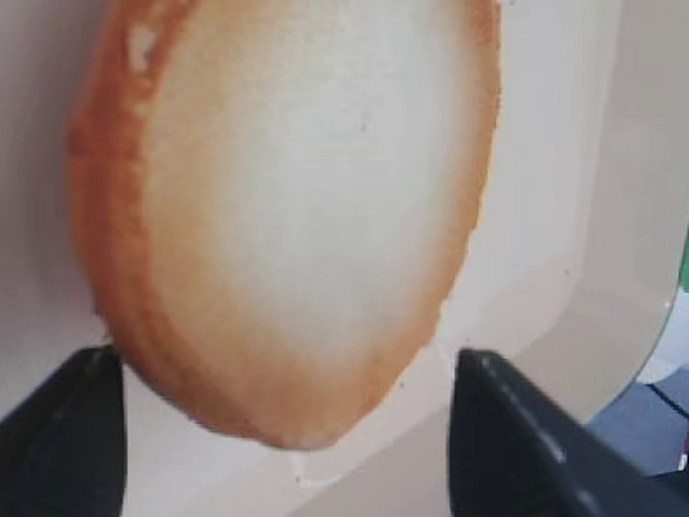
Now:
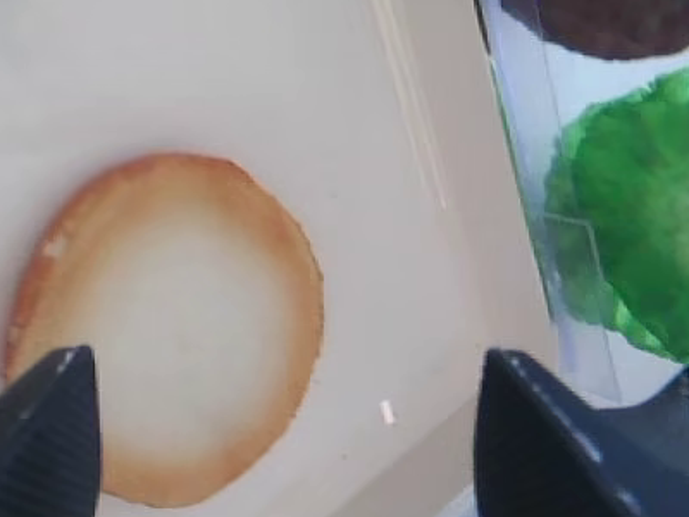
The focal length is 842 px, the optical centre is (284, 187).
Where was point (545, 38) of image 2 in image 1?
out of view
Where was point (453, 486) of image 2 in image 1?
hidden
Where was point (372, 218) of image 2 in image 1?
[544, 53]
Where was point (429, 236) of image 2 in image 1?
[581, 107]
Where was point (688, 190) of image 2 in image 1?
out of view
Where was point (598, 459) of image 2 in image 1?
on the gripper
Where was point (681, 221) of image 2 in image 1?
out of view
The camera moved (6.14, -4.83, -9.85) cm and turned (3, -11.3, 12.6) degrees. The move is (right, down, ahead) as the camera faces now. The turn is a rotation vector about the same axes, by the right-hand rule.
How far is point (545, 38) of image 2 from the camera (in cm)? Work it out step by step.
Same point in image 1: out of view, so can't triangulate
Depth ~ 28.1 cm
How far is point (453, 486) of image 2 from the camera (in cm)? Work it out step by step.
Same point in image 1: hidden, so can't triangulate
Depth ~ 30.4 cm
